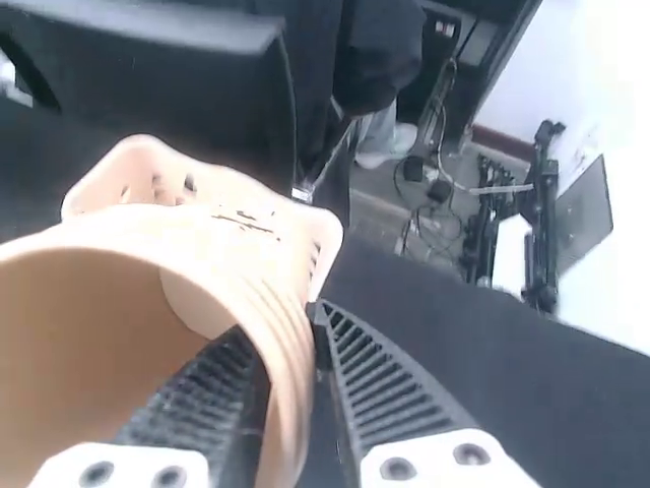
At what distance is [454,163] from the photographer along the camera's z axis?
1596mm

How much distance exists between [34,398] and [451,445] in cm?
11.4

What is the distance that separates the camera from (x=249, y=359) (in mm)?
105

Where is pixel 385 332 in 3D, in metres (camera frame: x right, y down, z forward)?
(0.061, 0.087, 0.421)

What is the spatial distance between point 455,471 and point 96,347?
0.392 feet

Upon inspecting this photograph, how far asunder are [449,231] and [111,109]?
3.708ft

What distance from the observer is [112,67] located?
0.42 m

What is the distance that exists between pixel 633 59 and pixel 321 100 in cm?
98.9

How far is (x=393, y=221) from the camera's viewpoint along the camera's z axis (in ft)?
4.59

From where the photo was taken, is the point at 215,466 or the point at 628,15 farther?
the point at 628,15

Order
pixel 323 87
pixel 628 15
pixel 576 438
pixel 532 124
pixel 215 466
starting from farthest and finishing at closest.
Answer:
1. pixel 532 124
2. pixel 628 15
3. pixel 323 87
4. pixel 576 438
5. pixel 215 466

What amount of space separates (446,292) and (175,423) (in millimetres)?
405

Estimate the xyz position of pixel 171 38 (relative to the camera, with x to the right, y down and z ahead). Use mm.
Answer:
(-117, -158, 366)

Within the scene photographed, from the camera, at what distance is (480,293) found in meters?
0.47

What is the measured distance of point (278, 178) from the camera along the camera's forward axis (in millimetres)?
570

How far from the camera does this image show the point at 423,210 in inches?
56.89

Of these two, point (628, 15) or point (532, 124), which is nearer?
point (628, 15)

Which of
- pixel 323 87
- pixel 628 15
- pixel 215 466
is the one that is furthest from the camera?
pixel 628 15

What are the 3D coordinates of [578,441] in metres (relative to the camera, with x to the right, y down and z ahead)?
(0.227, 0.178, 0.403)

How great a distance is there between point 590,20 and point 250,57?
117.8cm

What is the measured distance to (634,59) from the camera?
1128mm

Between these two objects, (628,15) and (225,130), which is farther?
(628,15)

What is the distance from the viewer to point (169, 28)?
1.202ft
